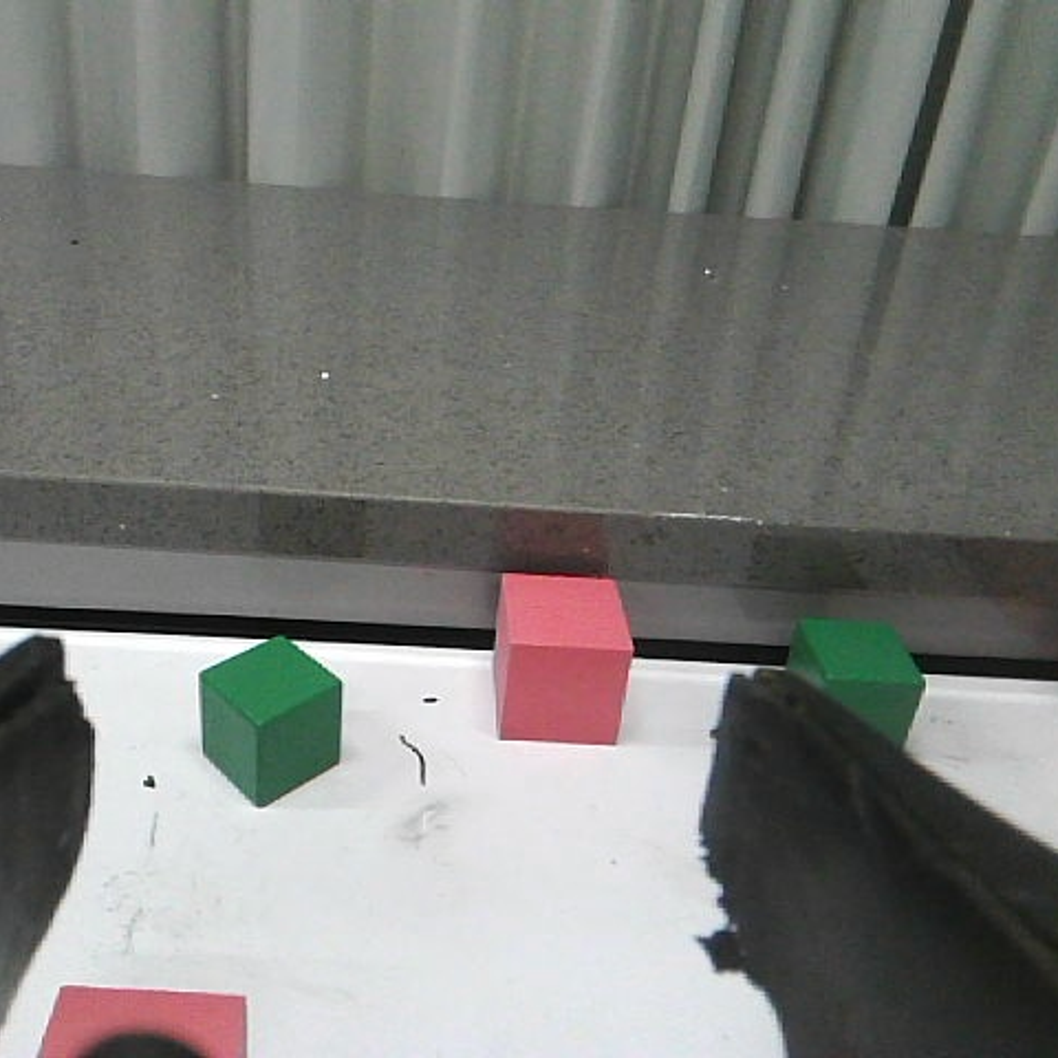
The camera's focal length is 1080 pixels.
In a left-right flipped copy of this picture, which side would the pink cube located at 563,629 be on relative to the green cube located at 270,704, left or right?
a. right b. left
b.
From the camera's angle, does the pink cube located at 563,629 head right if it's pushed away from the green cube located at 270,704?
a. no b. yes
b.
